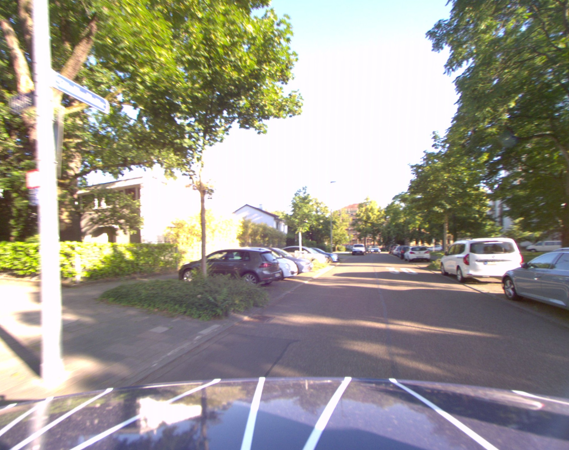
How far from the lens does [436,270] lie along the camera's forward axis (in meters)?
16.4

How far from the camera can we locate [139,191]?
56.4 feet

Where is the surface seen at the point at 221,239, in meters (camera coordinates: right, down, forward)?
(-4.49, 1.03, 17.35)

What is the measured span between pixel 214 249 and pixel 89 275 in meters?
7.50

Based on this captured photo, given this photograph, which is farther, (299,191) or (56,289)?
(299,191)

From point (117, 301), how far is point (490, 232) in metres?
55.3

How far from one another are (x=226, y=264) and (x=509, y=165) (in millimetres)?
34815

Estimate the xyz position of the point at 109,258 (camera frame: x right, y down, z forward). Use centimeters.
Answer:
(-705, 133, 951)

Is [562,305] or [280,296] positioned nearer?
[562,305]

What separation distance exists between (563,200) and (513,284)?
70.2 feet

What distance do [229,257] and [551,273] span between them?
846 centimetres

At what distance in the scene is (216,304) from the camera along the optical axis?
5044 millimetres

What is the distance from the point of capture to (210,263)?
27.4 ft

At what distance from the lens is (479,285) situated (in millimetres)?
10756

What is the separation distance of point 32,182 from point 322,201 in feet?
184

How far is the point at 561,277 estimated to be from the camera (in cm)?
576

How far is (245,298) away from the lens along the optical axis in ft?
21.7

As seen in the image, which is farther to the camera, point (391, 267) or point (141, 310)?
point (391, 267)

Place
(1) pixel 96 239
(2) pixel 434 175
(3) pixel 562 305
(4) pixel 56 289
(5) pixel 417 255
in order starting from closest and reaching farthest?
(3) pixel 562 305 < (4) pixel 56 289 < (2) pixel 434 175 < (1) pixel 96 239 < (5) pixel 417 255

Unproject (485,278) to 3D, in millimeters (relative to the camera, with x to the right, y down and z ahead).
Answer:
(7525, 2064, 10172)

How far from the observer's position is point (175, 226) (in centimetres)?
1463

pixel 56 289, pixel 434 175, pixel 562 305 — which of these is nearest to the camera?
pixel 562 305

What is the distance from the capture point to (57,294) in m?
7.45
